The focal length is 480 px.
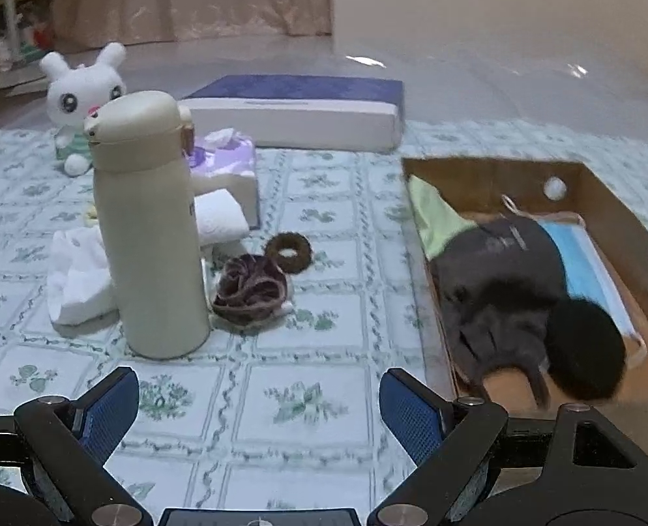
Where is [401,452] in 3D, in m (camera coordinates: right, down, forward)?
(0.047, 0.109, 0.266)

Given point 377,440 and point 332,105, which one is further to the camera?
point 332,105

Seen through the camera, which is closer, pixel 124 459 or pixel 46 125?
pixel 124 459

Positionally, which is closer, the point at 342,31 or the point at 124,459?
the point at 124,459

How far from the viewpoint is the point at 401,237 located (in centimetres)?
47.7

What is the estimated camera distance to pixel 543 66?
1.270 meters

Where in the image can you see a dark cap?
[502,277]

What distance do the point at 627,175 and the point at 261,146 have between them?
21.94 inches

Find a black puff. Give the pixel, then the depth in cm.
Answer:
(585, 343), 30.8 cm

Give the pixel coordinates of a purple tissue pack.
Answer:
(223, 161)

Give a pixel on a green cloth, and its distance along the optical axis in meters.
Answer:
(431, 211), 0.475 meters

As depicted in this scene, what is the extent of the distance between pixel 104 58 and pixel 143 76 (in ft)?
2.291

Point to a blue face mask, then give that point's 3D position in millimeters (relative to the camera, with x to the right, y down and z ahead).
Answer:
(585, 257), at (255, -4, 426)

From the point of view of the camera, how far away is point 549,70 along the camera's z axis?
1.230 meters

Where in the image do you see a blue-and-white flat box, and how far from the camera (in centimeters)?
(298,111), 66.3 centimeters

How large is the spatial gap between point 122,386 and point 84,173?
624 millimetres

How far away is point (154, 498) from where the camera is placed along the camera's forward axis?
0.236 meters

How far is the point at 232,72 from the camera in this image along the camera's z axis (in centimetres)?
118.8

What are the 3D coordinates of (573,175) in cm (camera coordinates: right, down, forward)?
(27.8, -9.4, 48.4)

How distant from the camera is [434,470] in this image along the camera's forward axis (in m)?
0.071

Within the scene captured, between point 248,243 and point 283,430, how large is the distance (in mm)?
233

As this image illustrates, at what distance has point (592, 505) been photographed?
0.182 ft

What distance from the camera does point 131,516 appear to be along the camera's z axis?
5.4cm
